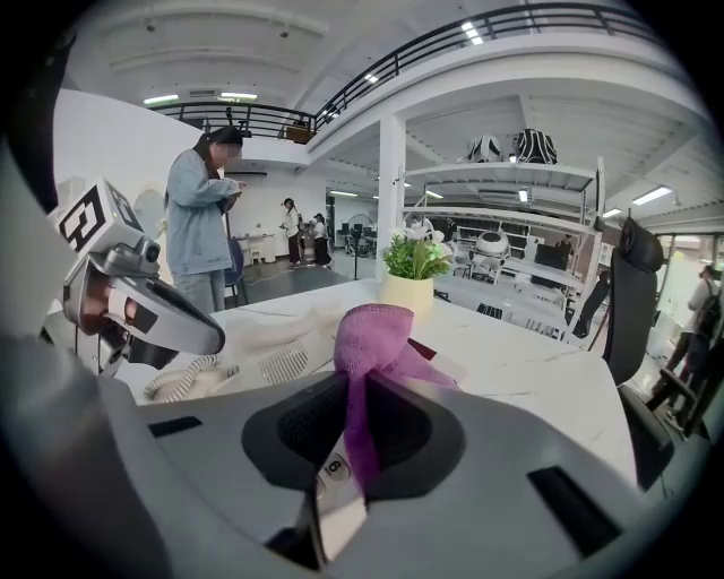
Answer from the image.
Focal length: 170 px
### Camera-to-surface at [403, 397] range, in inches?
2.8 inches

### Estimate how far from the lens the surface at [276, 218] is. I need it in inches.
168.5 inches

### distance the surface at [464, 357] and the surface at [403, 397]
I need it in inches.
8.5 inches

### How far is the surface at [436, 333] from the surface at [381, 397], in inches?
9.8 inches

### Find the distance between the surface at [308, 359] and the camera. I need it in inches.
6.3 inches

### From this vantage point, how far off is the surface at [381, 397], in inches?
3.3 inches

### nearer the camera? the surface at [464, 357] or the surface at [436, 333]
the surface at [464, 357]

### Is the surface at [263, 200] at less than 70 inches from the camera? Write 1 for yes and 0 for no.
0

